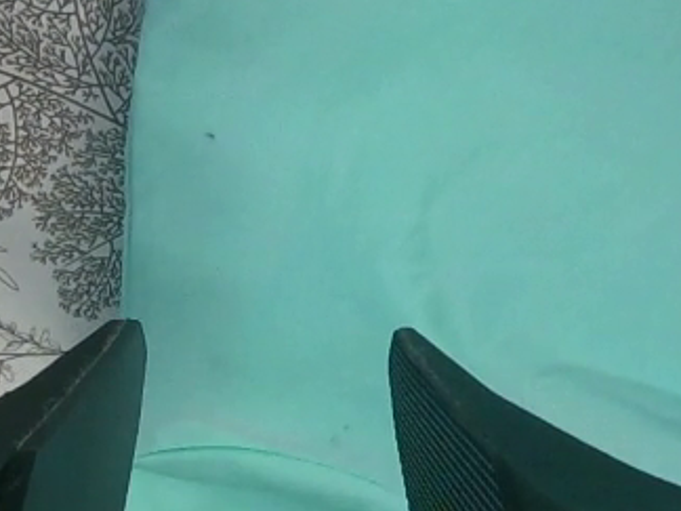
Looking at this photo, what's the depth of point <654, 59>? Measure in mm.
Around 239 millimetres.
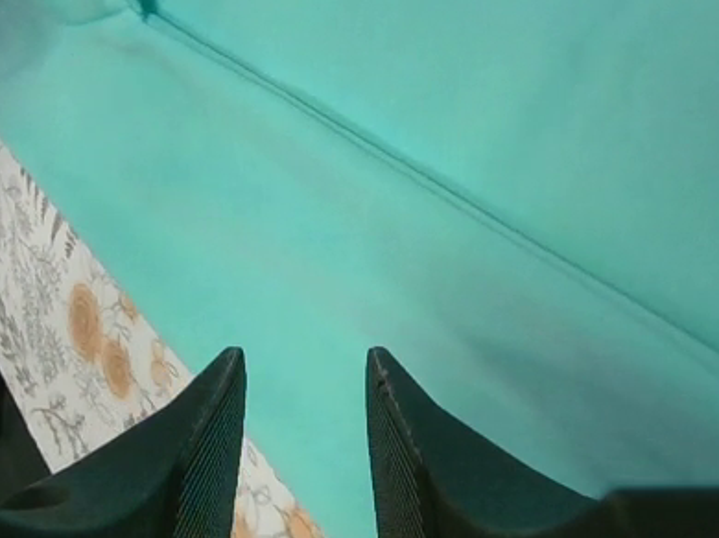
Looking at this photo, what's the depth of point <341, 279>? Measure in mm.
Around 221 millimetres.
